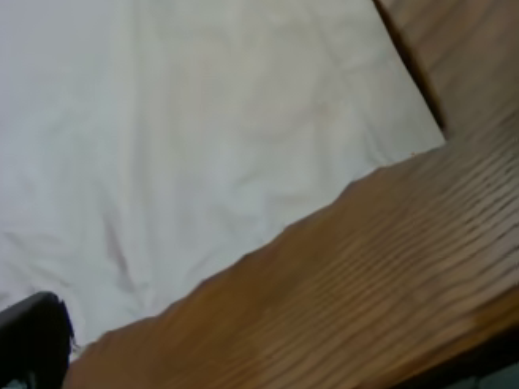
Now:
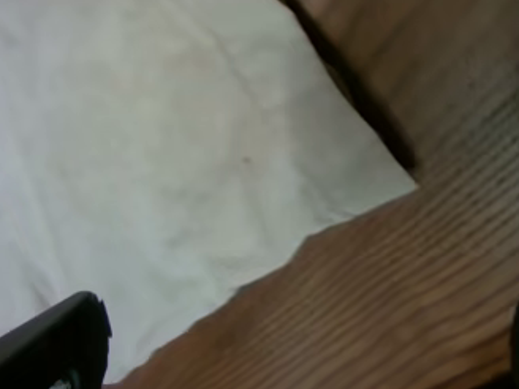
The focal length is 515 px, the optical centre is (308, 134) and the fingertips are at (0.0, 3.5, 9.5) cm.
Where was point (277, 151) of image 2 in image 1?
[348, 102]
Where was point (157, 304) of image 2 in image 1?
[215, 235]
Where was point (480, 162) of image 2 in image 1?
[494, 156]
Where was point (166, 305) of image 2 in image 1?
[222, 237]
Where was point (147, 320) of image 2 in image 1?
[203, 250]
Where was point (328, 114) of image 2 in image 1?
[391, 76]
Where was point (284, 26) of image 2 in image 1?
[367, 10]
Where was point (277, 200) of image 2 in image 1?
[340, 143]
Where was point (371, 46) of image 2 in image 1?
[421, 33]
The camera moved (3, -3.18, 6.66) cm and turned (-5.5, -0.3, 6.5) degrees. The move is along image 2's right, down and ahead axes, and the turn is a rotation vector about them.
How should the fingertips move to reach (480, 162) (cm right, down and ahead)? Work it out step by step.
Match in image 1: (494, 156)
Lens distortion: small
With the camera's turn undone = (494, 156) rotated by (5.5, 0.3, -6.5) degrees = (496, 85)
Parallax in y = 85 - 162 = -77 px
Pixels from centre = 85 - 134 = -49 px
Depth = (focal length · move down - pixels from centre · move ahead) / parallax = (515 · (-3.18) - (-49) · 6.66) / (-77) = (-1637.7 - (-326.34)) / (-77) = -1311.36 / (-77) = 17.0 cm
Right of the camera = (x - centre x) · depth / focal length = (480 - 308) · 17.0 / 515 = 5.7 cm
Down from the camera = (y - centre y) · depth / focal length = (162 - 134) · 17.0 / 515 = 0.9 cm
Offset = (right, down, depth) - fingertips = (5.7, 0.9, 17.0) - (0.0, 3.5, 9.5) = (5.7, -2.6, 7.5) cm
Is that point where the fingertips would close? no
